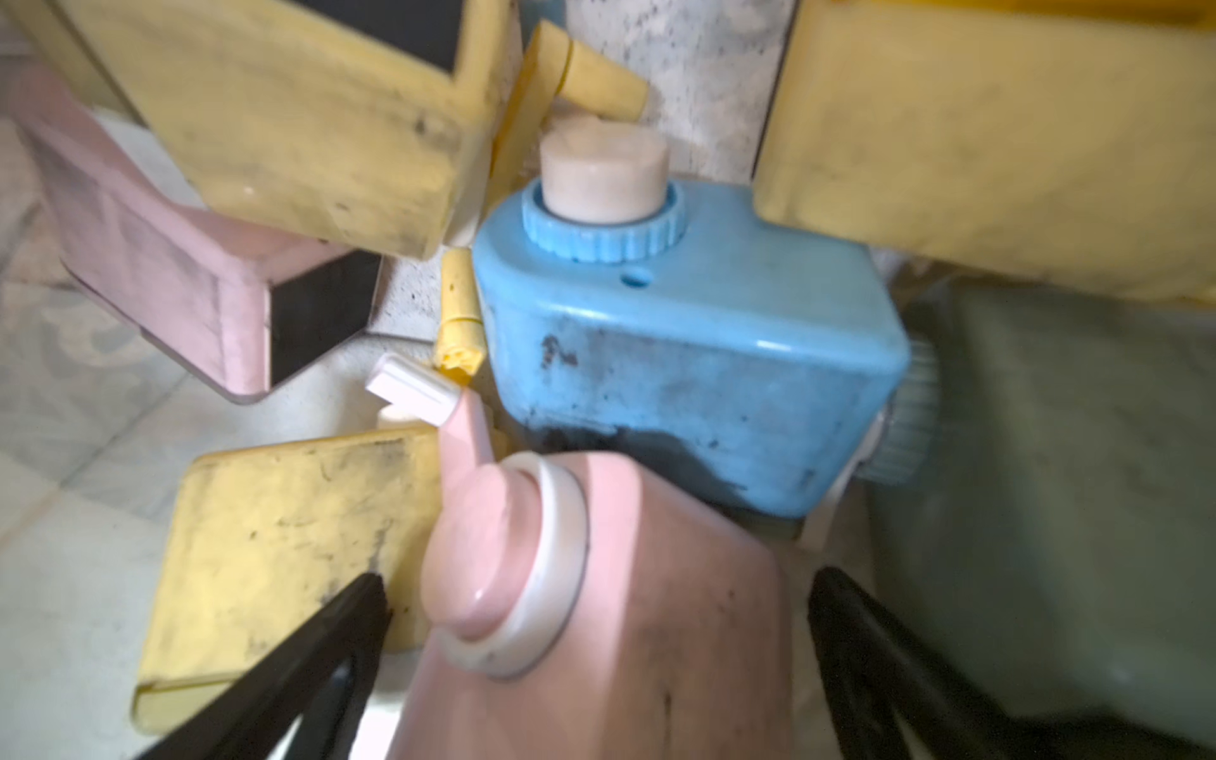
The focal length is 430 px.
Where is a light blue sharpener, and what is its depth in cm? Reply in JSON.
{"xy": [698, 339], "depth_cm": 7.1}
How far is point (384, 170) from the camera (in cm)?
7.6
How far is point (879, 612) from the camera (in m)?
0.082
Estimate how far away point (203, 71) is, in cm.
6.0
